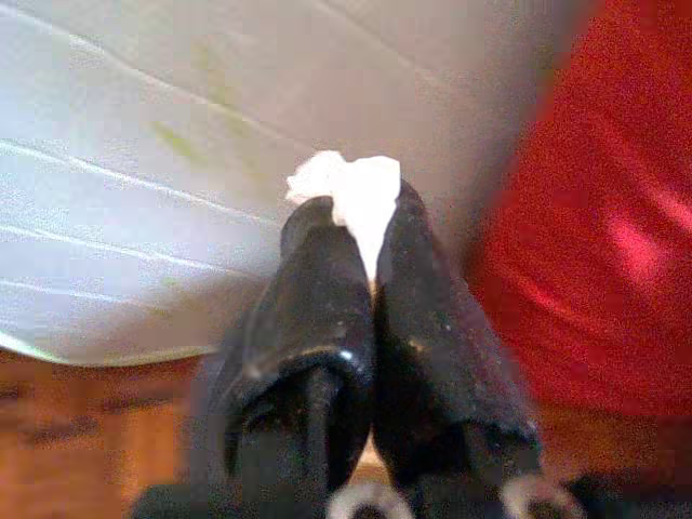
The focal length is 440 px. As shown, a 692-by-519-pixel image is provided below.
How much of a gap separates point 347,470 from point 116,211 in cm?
38.5

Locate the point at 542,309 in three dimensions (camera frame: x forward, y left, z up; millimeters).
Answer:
(386, -179, -48)

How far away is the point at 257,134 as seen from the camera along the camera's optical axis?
1.115 ft

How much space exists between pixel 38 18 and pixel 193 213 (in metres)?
0.188

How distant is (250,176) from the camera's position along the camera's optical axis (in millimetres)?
377

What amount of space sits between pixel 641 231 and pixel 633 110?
0.307ft

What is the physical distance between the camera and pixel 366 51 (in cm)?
29.4

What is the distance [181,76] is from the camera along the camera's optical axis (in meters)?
0.288

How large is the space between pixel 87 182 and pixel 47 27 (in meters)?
0.132

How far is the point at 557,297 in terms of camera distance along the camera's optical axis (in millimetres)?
365

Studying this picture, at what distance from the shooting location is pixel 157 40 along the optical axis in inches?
10.48

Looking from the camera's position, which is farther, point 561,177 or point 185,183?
point 185,183

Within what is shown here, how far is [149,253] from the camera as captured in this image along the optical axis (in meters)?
0.446

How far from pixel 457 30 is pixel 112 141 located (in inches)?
10.26

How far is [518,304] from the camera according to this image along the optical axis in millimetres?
396

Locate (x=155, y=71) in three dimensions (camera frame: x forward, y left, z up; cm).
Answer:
(28.3, 12.2, 12.0)

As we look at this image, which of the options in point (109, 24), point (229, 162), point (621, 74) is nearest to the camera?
point (621, 74)

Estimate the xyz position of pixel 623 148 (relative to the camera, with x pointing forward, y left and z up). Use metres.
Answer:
(0.236, -0.154, 0.059)

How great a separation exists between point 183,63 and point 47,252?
0.254 meters

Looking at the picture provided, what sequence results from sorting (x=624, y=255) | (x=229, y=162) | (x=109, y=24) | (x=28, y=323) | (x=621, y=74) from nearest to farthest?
(x=621, y=74) → (x=109, y=24) → (x=624, y=255) → (x=229, y=162) → (x=28, y=323)

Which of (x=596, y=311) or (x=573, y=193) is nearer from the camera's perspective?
(x=573, y=193)

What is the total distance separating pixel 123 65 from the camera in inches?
10.88

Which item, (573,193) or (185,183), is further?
(185,183)
